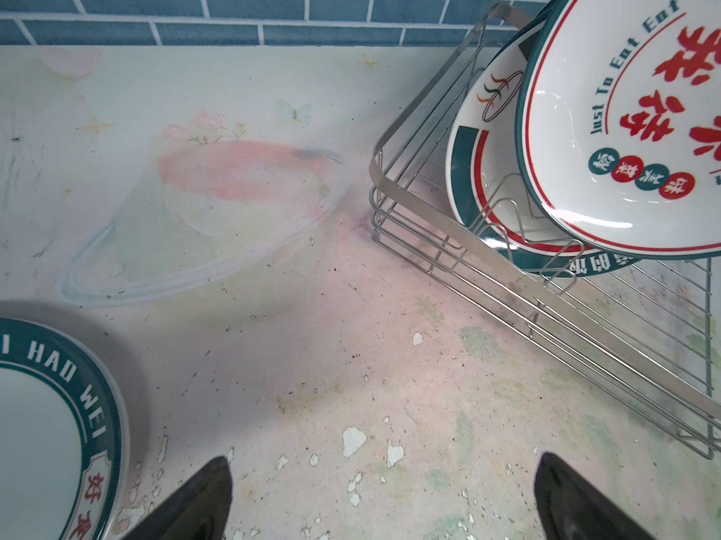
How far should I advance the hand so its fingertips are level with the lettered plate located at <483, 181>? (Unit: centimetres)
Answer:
23.7cm
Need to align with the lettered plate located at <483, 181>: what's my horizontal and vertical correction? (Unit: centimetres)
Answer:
9.9cm to the right and 4.1cm up
